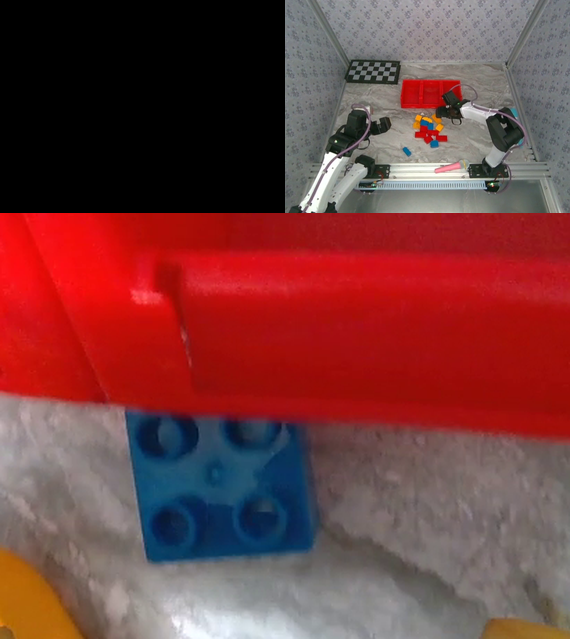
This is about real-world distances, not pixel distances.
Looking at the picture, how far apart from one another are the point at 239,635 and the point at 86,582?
0.037 m

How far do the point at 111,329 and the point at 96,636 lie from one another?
0.082 metres

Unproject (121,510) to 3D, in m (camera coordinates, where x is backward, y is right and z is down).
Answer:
(-0.119, -0.037, 0.019)

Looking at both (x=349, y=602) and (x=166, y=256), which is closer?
(x=166, y=256)

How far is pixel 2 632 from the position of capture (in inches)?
3.31

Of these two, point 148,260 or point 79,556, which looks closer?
point 148,260

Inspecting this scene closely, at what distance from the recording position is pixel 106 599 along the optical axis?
0.395 feet

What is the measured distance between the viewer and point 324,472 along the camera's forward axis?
11.4 centimetres

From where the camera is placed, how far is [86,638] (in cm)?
12.1

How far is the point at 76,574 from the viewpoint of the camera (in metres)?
0.121

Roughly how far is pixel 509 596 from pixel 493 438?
3.2cm

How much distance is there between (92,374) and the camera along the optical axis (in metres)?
0.082

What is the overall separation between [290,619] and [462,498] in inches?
1.72

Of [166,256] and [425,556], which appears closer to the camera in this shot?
[166,256]

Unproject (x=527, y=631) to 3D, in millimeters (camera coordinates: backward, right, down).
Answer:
(-86, 38, 32)

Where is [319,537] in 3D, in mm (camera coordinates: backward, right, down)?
(-114, 7, 24)

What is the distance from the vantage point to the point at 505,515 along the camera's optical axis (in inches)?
4.29

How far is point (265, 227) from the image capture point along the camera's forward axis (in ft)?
0.363

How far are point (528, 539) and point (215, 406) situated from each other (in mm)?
68

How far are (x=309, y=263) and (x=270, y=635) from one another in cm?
8.3

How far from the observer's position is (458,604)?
111 millimetres
